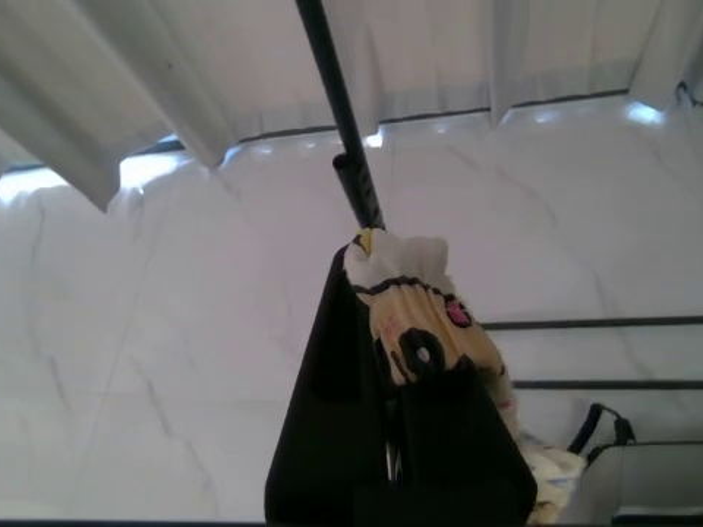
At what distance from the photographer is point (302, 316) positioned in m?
1.296

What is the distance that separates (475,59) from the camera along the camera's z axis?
134.0 centimetres

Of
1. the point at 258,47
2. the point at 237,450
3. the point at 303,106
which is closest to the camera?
the point at 237,450

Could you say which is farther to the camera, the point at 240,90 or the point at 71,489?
the point at 240,90

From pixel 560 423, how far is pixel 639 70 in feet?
3.144

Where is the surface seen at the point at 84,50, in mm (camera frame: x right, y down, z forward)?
(-732, -585, 1260)

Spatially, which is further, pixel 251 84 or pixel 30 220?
pixel 30 220

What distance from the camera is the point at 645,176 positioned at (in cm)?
126.9

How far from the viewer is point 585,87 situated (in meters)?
1.380

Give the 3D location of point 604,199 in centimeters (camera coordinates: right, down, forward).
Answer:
(65.9, -16.6, 126.3)

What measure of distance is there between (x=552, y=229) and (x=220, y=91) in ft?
3.458

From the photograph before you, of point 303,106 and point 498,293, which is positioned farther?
point 303,106

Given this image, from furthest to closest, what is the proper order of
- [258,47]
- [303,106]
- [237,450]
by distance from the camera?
1. [303,106]
2. [258,47]
3. [237,450]

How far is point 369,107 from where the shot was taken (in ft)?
4.789

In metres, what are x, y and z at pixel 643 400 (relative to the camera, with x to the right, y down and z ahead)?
(0.618, 0.290, 1.023)

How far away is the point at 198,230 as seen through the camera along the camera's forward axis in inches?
59.99

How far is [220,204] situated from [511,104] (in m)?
0.957

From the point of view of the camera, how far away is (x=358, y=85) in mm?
1390

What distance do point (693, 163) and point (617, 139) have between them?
0.189m

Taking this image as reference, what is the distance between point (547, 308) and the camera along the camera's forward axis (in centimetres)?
116.5

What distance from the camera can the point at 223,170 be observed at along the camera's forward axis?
1624 millimetres

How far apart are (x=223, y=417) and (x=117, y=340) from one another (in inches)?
17.68

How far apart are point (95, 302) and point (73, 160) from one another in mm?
463
